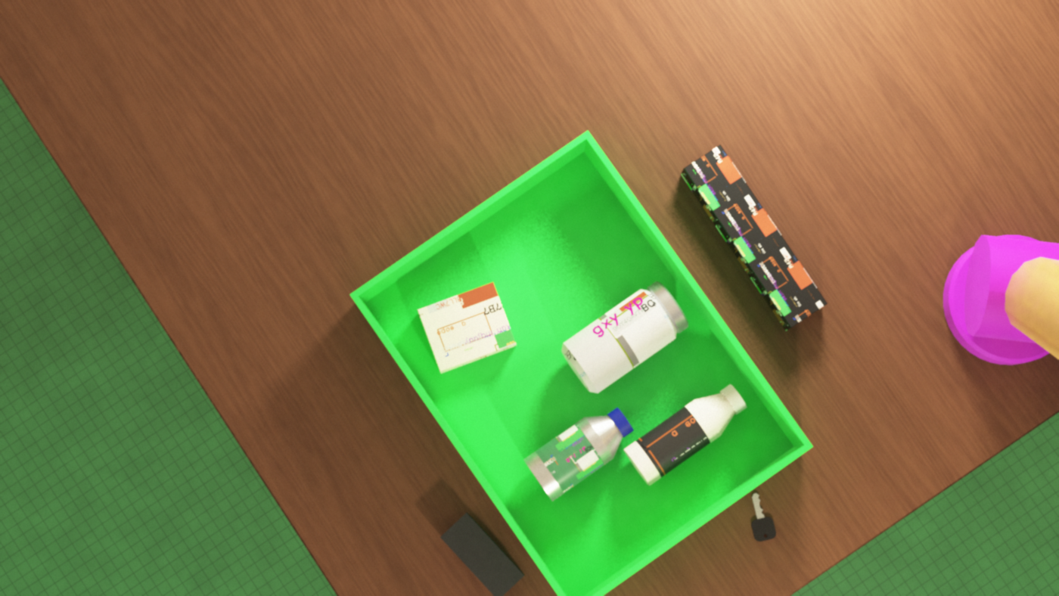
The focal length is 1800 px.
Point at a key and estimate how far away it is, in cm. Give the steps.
Position in the image: (762, 523)
Opposite edges: (754, 493), (766, 539)
Size in pixels = √((766 - 754)² + (539 - 493)²) = 48 px
Actual size ≈ 5.0 cm
Distance from the camera = focal length · actual size / size in pixels = 1800 · 5.0 / 48 = 187.5 cm
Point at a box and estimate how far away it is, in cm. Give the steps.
Position in the image: (467, 327)
Opposite edges: (428, 341), (504, 313)
Size in pixels = √((504 - 428)² + (341 - 313)²) = 81 px
Actual size ≈ 8.5 cm
Distance from the camera = focal length · actual size / size in pixels = 1800 · 8.5 / 81 = 188.9 cm
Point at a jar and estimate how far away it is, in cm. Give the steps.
Position in the image: (624, 336)
Opposite edges: (575, 371), (676, 301)
Size in pixels = √((676 - 575)² + (371 - 301)²) = 123 px
Actual size ≈ 12.8 cm
Distance from the camera = focal length · actual size / size in pixels = 1800 · 12.8 / 123 = 187.3 cm
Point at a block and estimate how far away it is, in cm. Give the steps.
Position in the image: (482, 556)
Opposite edges: (453, 525), (511, 587)
Size in pixels = √((511 - 453)² + (587 - 525)²) = 85 px
Actual size ≈ 8.8 cm
Distance from the camera = focal length · actual size / size in pixels = 1800 · 8.8 / 85 = 186.4 cm
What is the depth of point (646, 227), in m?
1.88
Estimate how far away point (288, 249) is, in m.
1.94
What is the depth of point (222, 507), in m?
2.81
